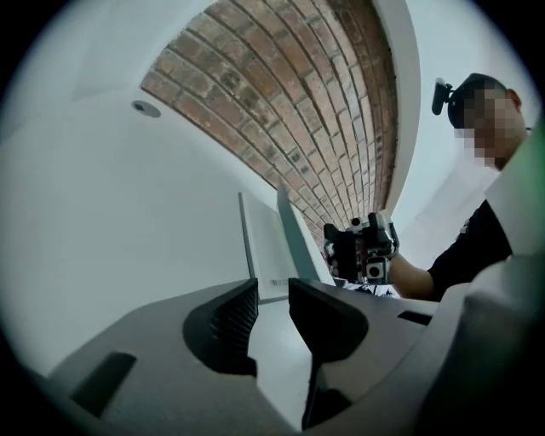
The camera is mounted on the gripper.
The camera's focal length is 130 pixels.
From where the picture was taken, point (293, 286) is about 3.7 in away.
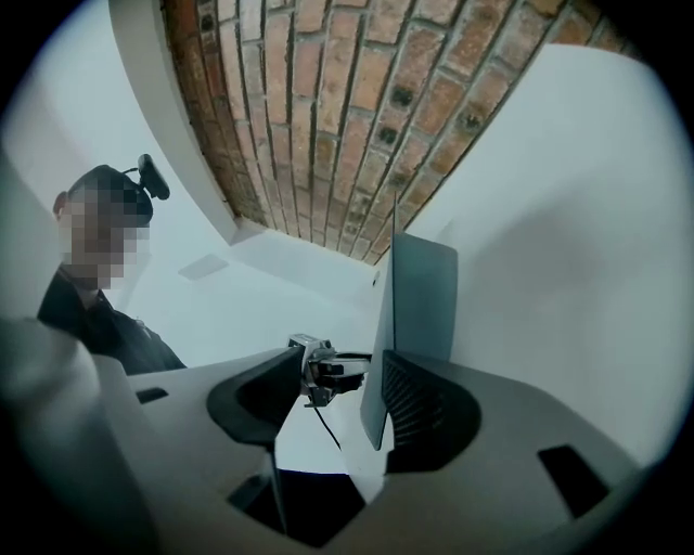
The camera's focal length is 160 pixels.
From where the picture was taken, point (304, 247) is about 28.4 in away.
